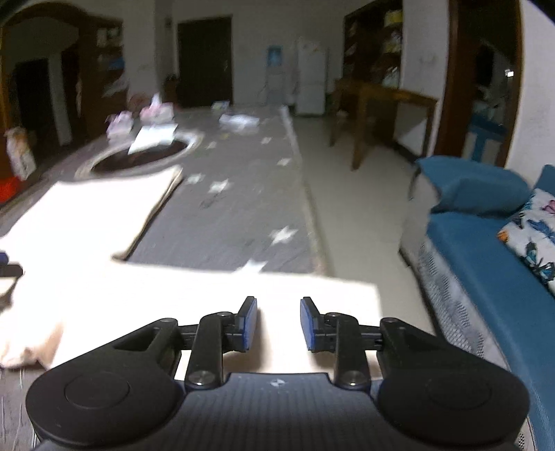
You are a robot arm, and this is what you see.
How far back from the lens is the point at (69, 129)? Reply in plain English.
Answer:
Its depth is about 10.5 ft.
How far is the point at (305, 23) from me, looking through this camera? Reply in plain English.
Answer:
About 11.1 ft from the camera.
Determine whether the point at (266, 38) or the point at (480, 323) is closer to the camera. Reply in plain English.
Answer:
The point at (480, 323), by the look of it.
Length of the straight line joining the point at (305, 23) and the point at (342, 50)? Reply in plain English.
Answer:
approx 2.8 ft
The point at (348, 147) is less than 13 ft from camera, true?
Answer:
Yes.
